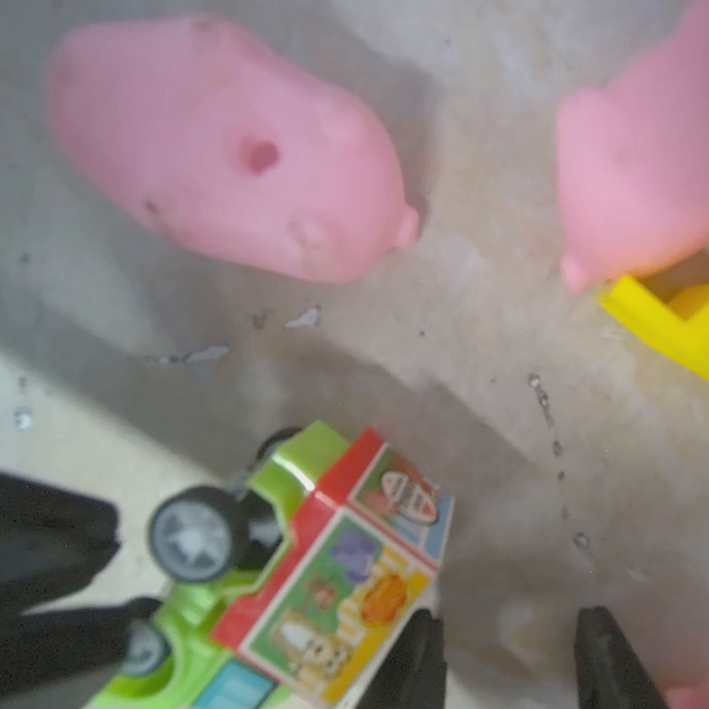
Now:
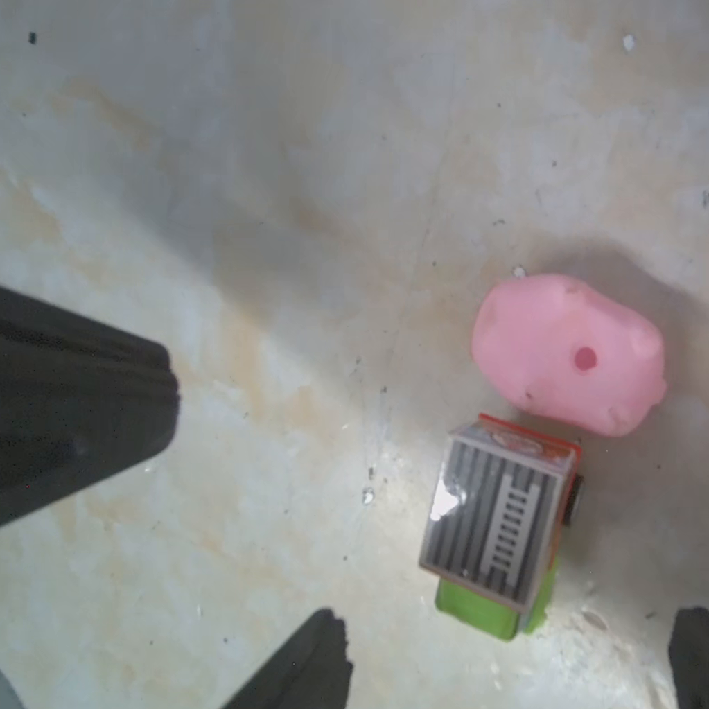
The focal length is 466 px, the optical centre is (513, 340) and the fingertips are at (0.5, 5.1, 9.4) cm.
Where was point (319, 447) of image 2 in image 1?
out of view
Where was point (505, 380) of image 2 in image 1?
[116, 186]
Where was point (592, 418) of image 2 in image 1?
[272, 246]
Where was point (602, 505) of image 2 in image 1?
[355, 391]
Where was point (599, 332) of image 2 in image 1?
[268, 105]
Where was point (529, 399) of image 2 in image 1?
[154, 214]
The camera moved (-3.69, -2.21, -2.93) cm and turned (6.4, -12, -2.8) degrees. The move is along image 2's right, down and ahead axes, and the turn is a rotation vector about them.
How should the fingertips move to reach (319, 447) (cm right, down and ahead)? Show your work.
Same point in image 1: out of view, so can't triangulate
Estimated depth ≈ 14.9 cm
Right of the camera ≈ -6.2 cm
Down from the camera ≈ 3.2 cm
Offset = (right, down, depth) - fingertips = (-6.2, 3.2, 14.9) - (0.5, 5.1, 9.4) = (-6.7, -1.9, 5.5) cm
Between the fingers? no
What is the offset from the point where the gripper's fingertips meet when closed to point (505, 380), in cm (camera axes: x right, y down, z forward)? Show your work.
Same point in image 1: (116, 186)
Lens distortion: small
With the camera's turn undone = (116, 186) rotated by (-6.4, 12, 2.8) degrees = (274, 244)
Shift in x = 274 - 505 = -231 px
Pixels from centre = 274 - 513 = -239 px
Depth = (focal length · move right - pixels from centre · move ahead) / shift = (466 · (-3.69) - (-239) · (-2.93)) / (-231) = (-1719.54 - 700.27) / (-231) = -2419.81 / (-231) = 10.5 cm
Right of the camera = (x - centre x) · depth / focal length = (505 - 513) · 10.5 / 466 = -0.2 cm
Down from the camera = (y - centre y) · depth / focal length = (380 - 340) · 10.5 / 466 = 0.9 cm
Offset = (right, down, depth) - fingertips = (-0.2, 0.9, 10.5) - (0.5, 5.1, 9.4) = (-0.7, -4.2, 1.1) cm
Between the fingers? no
